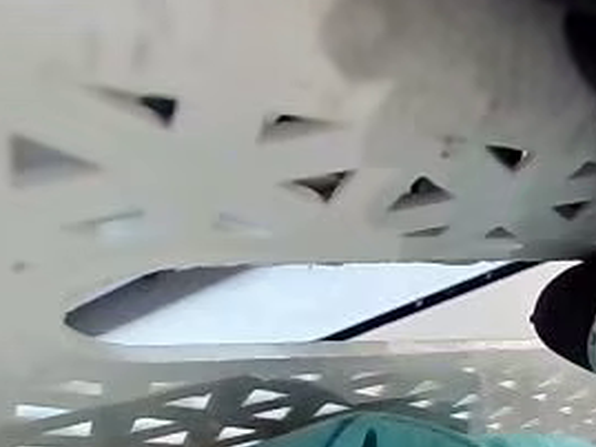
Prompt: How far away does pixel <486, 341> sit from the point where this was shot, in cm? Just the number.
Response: 12.7

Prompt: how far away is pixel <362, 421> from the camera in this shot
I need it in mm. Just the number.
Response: 110

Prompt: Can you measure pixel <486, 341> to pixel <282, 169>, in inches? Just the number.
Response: 3.1

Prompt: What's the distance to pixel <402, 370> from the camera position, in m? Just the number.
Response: 0.122

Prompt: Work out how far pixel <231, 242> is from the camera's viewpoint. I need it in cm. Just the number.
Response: 7.5

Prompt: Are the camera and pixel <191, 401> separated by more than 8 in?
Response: Nope.

